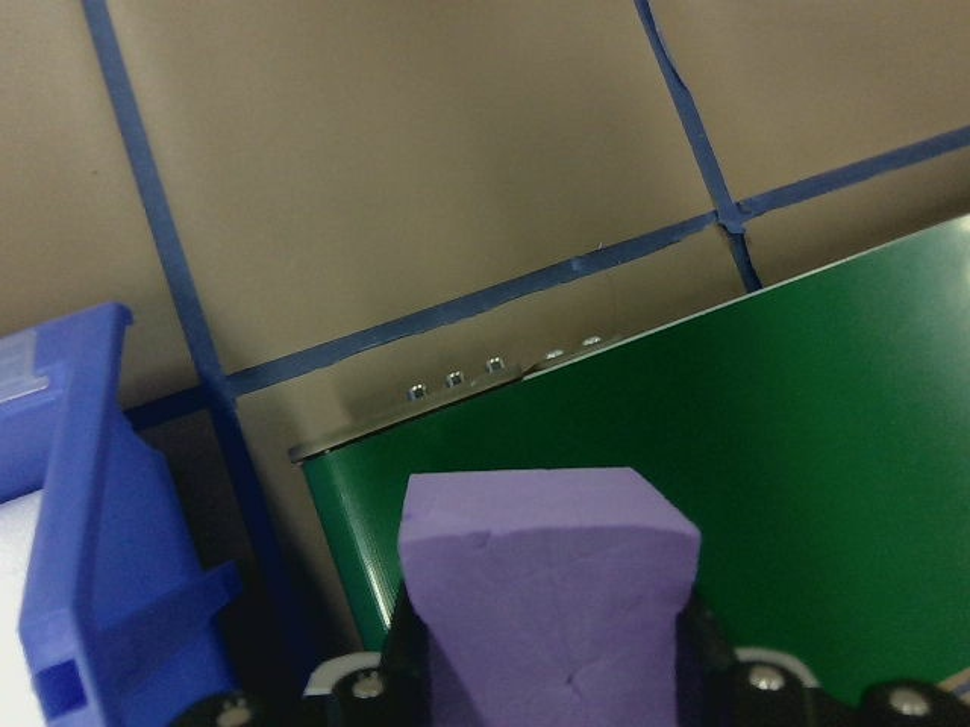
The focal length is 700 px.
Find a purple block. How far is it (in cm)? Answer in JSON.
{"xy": [550, 576], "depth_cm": 13.3}
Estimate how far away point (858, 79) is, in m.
0.34
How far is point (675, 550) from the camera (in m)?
0.14
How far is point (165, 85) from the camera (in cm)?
30.7
